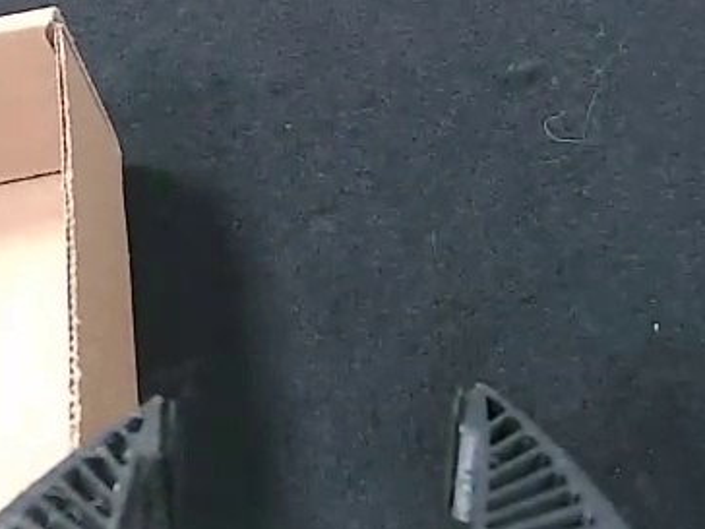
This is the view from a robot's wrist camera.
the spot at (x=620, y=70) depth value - 24.9 centimeters
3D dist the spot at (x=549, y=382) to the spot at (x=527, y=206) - 4.8 centimeters
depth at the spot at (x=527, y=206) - 22.9 centimeters
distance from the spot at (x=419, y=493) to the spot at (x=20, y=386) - 10.1 centimeters
